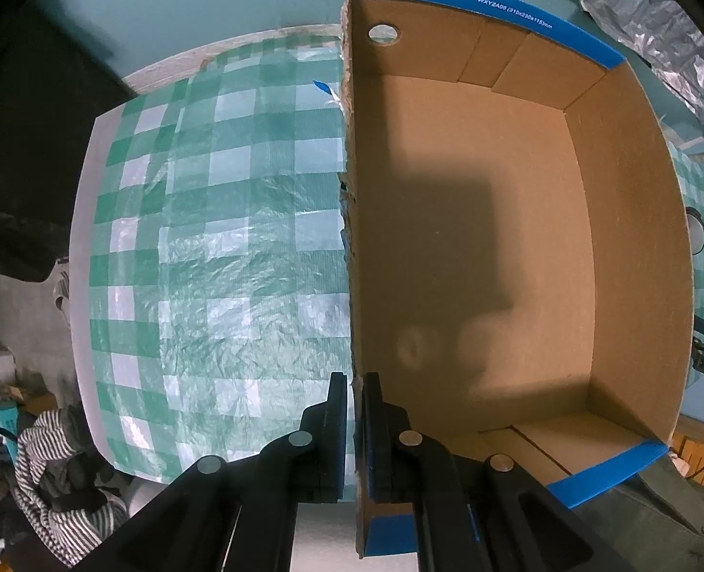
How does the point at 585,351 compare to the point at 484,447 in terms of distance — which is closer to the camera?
the point at 484,447

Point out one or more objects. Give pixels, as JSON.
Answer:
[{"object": "floor", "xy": [237, 22]}, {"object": "table", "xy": [79, 248]}, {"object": "striped cloth", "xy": [82, 530]}]

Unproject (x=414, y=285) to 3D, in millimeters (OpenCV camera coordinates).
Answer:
(44, 0, 202)

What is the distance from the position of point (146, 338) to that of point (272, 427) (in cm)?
12.8

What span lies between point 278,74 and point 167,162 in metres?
0.123

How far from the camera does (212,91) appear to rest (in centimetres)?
20.7

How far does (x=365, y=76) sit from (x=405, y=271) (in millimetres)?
169

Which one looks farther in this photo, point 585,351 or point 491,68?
point 585,351

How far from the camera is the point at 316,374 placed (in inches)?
7.92

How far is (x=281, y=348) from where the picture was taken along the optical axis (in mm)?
201

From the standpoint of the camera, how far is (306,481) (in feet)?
0.199

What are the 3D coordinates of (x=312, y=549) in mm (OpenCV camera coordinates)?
(-83, 544, 430)

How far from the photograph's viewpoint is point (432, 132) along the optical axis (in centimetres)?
20.5

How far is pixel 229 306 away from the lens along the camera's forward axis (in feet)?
0.662

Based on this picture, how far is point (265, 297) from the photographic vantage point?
0.664ft

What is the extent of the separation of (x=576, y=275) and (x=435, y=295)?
0.139 meters

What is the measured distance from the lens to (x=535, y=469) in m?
0.140

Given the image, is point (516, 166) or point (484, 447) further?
point (516, 166)
